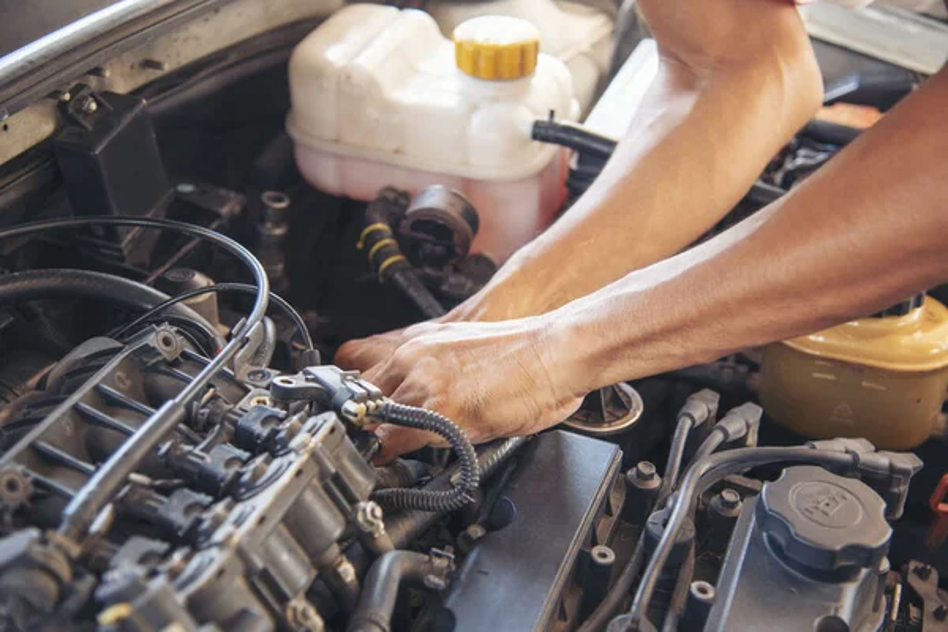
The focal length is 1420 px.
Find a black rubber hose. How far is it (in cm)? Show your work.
Pixel: (707, 479)
Endpoints: (629, 610), (809, 447)
Size in pixels = sqrt((809 - 629)**2 + (610 - 447)**2) = 243 px
Real size ~ 14.9 cm
Depth = focal length * real size / size in pixels = 1420 * 14.9 / 243 = 87.1 cm
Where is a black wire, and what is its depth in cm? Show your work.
Pixel: (226, 289)
Endpoints: (122, 327), (299, 313)
Size in pixels = sqrt((299 - 122)**2 + (327 - 313)**2) = 178 px
Real size ~ 11.5 cm
Depth = focal length * real size / size in pixels = 1420 * 11.5 / 178 = 91.7 cm
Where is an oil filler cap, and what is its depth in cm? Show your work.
Pixel: (823, 520)
Endpoints: (760, 500), (888, 541)
Size in pixels = sqrt((888 - 760)**2 + (541 - 500)**2) = 134 px
Real size ~ 7.7 cm
Depth = focal length * real size / size in pixels = 1420 * 7.7 / 134 = 81.6 cm
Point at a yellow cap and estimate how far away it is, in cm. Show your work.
Pixel: (496, 48)
Endpoints: (455, 46), (539, 49)
Size in pixels = sqrt((539 - 455)**2 + (49 - 46)**2) = 84 px
Real size ~ 6.6 cm
Depth = focal length * real size / size in pixels = 1420 * 6.6 / 84 = 111.6 cm
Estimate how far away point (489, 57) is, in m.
1.117
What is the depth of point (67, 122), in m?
0.980
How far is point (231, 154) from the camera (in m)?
1.244
